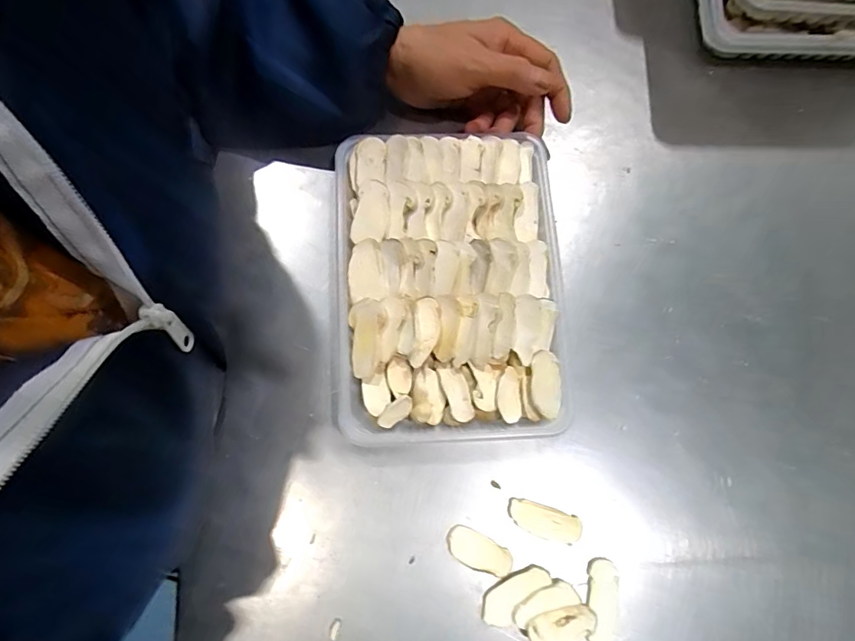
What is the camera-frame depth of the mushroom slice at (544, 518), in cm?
31.2
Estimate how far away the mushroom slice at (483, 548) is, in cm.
30.7
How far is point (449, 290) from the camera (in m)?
0.313
